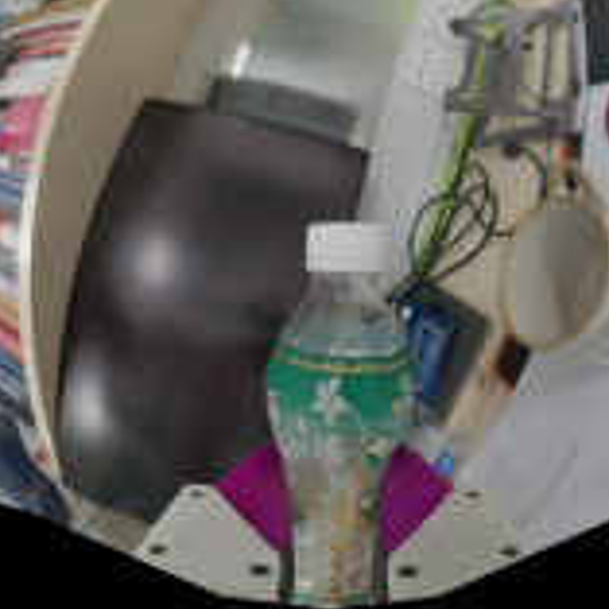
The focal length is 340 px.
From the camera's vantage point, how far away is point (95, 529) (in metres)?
0.315

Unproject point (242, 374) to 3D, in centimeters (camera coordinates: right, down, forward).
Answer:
(-7.2, 8.0, 38.0)

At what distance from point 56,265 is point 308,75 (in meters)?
0.427

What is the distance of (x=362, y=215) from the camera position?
466mm

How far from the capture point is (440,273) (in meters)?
0.426

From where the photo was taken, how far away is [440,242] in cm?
44.9

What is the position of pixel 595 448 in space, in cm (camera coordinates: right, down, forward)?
(18.7, 9.6, 14.1)

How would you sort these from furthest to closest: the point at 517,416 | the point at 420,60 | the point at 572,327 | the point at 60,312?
the point at 420,60, the point at 60,312, the point at 517,416, the point at 572,327

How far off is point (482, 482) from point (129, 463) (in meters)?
0.403

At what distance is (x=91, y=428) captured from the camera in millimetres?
351

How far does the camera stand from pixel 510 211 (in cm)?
31.7

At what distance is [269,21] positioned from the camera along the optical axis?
0.385 m

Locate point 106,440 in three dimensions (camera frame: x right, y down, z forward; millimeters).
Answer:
(-257, 172, 354)

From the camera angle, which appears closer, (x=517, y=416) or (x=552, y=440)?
(x=552, y=440)

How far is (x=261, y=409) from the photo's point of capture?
0.384m

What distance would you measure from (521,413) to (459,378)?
106 millimetres

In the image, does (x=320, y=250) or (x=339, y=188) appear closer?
(x=320, y=250)

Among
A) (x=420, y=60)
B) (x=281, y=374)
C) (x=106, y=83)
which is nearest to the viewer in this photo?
(x=281, y=374)

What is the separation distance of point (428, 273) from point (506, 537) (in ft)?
1.411

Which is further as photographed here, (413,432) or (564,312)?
(413,432)

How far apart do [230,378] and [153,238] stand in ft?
0.606

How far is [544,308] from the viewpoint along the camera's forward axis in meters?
0.179

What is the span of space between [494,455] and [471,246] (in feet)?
0.849
